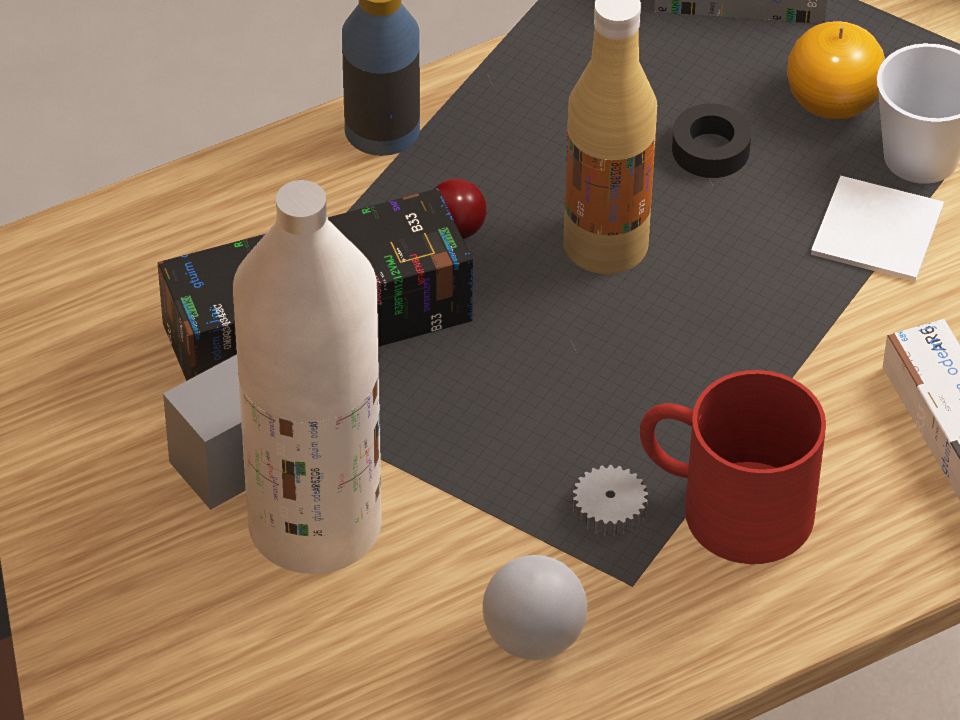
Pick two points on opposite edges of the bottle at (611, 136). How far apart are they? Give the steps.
True size ≈ 5.9 cm
Opposite edges: (567, 134), (654, 138)
Size in the image = √((654 − 567)² + (138 − 134)²) = 87 px
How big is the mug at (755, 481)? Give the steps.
True size ≈ 12.6 cm
Opposite edges: (713, 382), (787, 555)
Size in the image = √((787 − 713)² + (555 − 382)²) = 188 px
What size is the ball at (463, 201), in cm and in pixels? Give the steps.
True size ≈ 4.0 cm
Opposite edges: (451, 179), (479, 228)
Size in the image = √((479 − 451)² + (228 − 179)²) = 56 px
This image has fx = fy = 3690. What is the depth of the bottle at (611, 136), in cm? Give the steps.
Depth = focal length × true size ÷ size in the image = 3690 × 5.9 ÷ 87 = 250.2 cm
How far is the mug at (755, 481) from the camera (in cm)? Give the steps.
Depth = focal length × true size ÷ size in the image = 3690 × 12.6 ÷ 188 = 247.3 cm
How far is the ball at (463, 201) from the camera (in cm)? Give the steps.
Depth = focal length × true size ÷ size in the image = 3690 × 4.0 ÷ 56 = 263.6 cm
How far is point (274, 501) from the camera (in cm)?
235.5
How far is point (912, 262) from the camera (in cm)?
257.7
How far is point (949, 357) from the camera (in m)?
2.482
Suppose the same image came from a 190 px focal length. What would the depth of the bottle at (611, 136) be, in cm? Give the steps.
Depth = focal length × true size ÷ size in the image = 190 × 5.9 ÷ 87 = 12.9 cm
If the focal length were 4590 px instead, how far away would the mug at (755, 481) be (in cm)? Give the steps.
Depth = focal length × true size ÷ size in the image = 4590 × 12.6 ÷ 188 = 307.6 cm
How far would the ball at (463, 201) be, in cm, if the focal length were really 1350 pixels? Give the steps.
Depth = focal length × true size ÷ size in the image = 1350 × 4.0 ÷ 56 = 96.4 cm
